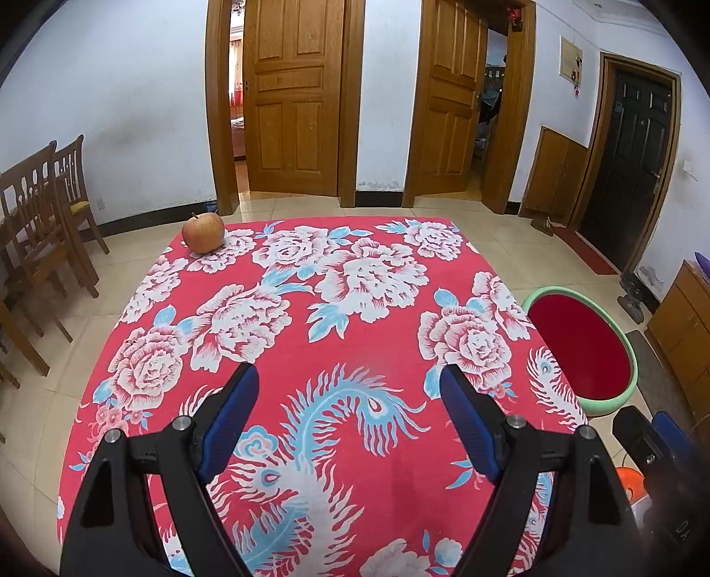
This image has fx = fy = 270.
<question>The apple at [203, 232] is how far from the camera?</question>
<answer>14.3 in</answer>
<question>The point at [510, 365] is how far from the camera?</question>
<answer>10.0 in</answer>
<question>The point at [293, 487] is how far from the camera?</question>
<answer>6.3 in</answer>
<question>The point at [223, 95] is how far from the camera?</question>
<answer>50.2 in</answer>
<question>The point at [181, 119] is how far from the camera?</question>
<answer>48.6 in</answer>
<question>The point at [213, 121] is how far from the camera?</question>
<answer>51.8 in</answer>
